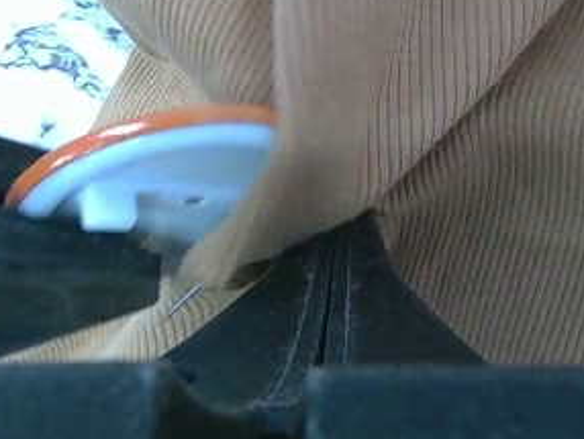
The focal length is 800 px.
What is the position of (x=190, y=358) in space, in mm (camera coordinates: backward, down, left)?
(-85, 14, 10)

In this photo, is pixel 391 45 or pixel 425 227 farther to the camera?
pixel 425 227

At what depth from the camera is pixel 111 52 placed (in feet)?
0.64

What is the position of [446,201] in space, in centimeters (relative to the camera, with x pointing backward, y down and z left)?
(-13.7, -0.3, -2.7)

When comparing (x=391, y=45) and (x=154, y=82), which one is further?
(x=154, y=82)

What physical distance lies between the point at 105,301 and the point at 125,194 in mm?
19

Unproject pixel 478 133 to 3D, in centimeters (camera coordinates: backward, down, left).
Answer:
(-12.9, -1.4, -3.1)

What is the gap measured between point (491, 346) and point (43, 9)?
0.14m

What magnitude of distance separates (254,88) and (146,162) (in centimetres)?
3.9

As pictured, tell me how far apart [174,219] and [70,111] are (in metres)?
0.11

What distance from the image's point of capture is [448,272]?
0.466 feet

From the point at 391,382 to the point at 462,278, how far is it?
0.358 ft

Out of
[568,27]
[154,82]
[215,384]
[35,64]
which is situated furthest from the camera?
[35,64]

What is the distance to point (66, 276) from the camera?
0.10 metres

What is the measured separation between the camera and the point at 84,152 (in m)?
0.09

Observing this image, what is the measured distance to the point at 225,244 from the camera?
0.11 meters

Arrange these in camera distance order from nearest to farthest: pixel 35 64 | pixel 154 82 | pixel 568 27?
pixel 568 27
pixel 154 82
pixel 35 64

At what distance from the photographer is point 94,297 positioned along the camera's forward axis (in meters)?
0.11

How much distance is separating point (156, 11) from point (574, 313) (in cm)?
8.4

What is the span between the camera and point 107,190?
9.6 cm

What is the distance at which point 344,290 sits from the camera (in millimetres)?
104

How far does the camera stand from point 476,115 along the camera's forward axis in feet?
0.42
